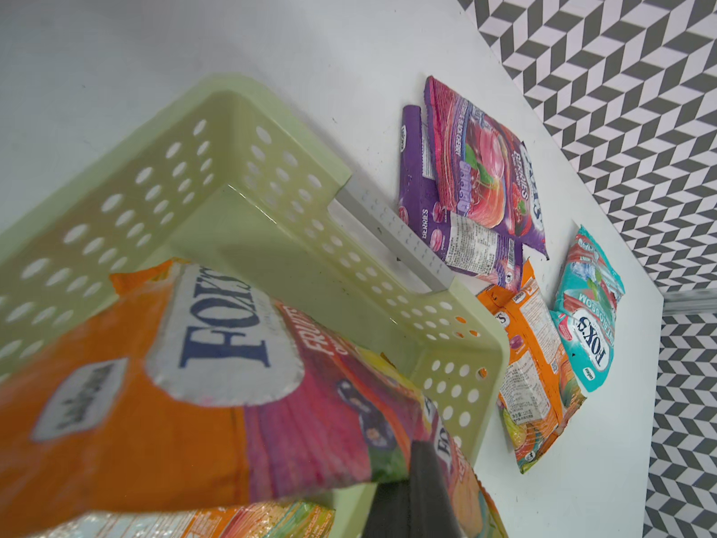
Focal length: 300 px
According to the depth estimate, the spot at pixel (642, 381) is 46 cm from the camera.
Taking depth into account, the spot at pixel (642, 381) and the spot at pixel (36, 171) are 75 cm apart.
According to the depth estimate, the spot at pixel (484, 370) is 20 cm from the camera.
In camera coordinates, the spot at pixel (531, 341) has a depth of 30 cm.
